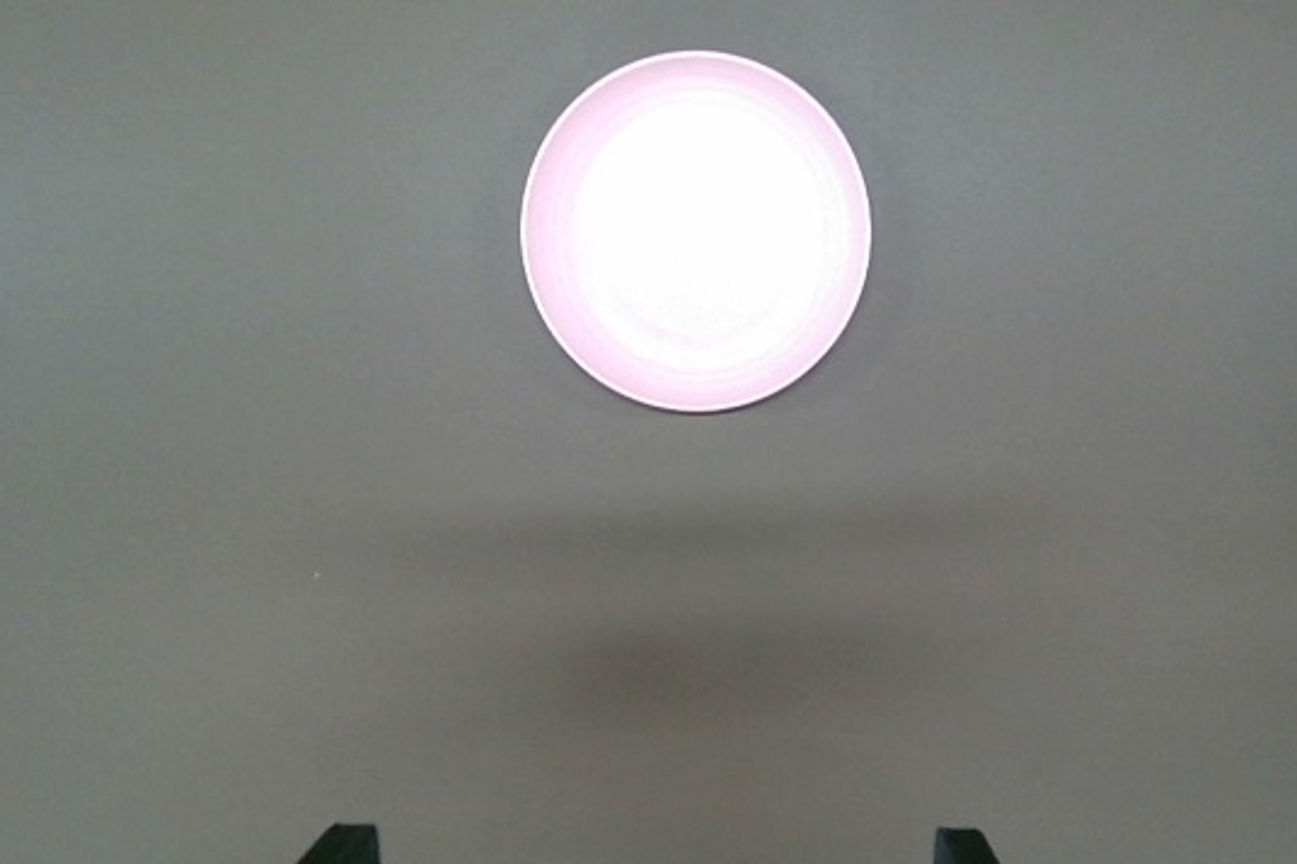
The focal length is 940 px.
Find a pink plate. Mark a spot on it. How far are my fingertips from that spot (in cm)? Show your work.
Where the fingertips would meet: at (660, 849), depth ~ 16.4 cm
Pink plate: at (698, 228), depth ~ 54.3 cm
Ahead = object depth - fingertip depth = 54.3 - 16.4 = 37.9 cm
Right of the fingertips ~ -0.2 cm
Down from the fingertips ~ -21.6 cm
Total distance = sqrt(ahead**2 + right**2 + down**2) = sqrt(37.9**2 + (-0.2)**2 + (-21.6)**2) = 43.6 cm
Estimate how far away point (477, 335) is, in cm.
56.2
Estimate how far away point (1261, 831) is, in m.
0.616
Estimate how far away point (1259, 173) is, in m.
0.543
